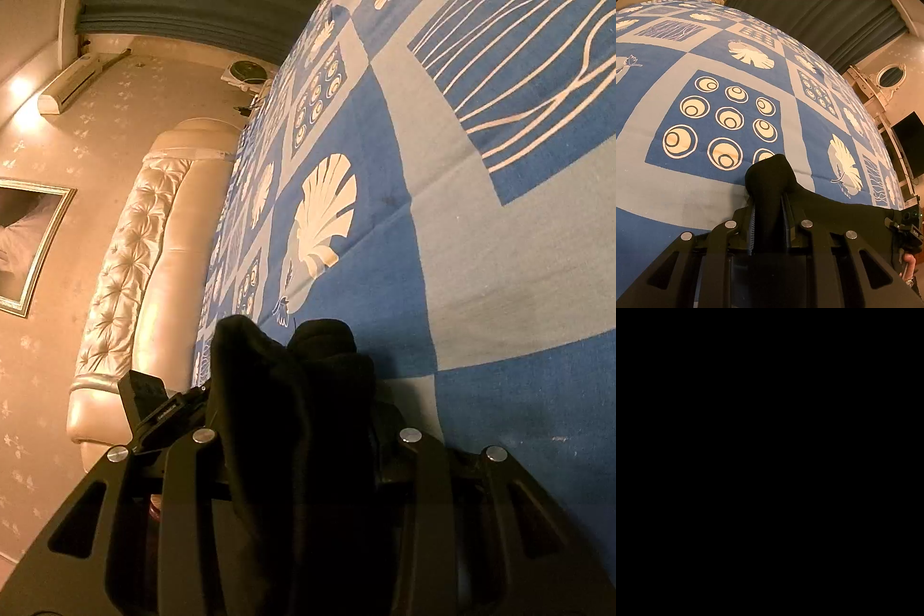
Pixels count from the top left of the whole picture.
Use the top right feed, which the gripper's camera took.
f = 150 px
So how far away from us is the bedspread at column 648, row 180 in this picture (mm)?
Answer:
Around 83 millimetres.
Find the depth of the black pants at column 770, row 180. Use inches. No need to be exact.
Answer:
About 4 inches from the camera.
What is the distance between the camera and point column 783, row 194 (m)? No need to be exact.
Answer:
I'd say 0.11 metres.
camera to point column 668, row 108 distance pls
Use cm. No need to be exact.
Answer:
12 centimetres.
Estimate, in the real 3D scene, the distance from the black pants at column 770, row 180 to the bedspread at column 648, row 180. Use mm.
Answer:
99 millimetres or so.
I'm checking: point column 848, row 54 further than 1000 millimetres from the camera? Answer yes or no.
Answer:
Yes.
